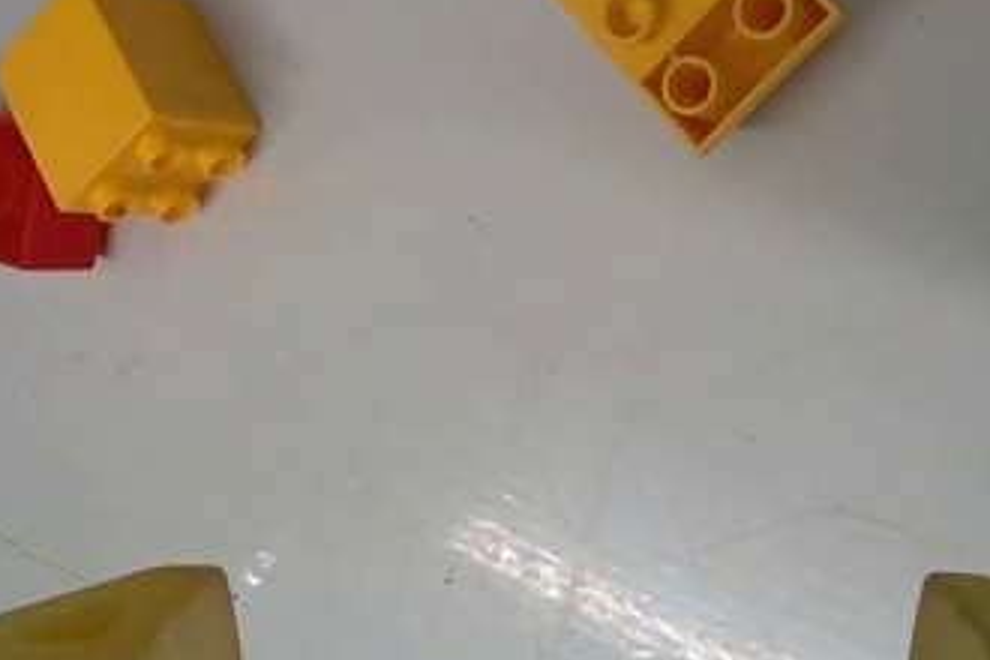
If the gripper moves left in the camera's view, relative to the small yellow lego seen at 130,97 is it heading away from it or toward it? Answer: Toward it
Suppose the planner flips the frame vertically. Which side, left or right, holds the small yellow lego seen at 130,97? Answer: Left
